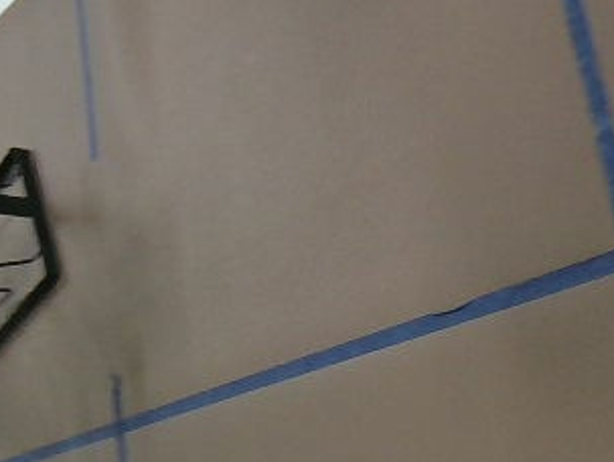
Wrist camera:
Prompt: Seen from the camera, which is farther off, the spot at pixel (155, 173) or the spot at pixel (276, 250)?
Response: Comparing the spot at pixel (155, 173) with the spot at pixel (276, 250), the object at greater depth is the spot at pixel (155, 173).

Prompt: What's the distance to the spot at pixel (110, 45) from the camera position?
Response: From the viewpoint of this photo, the spot at pixel (110, 45) is 72.9cm away.

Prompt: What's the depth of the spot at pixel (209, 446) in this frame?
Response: The camera is separated from the spot at pixel (209, 446) by 59.3cm.

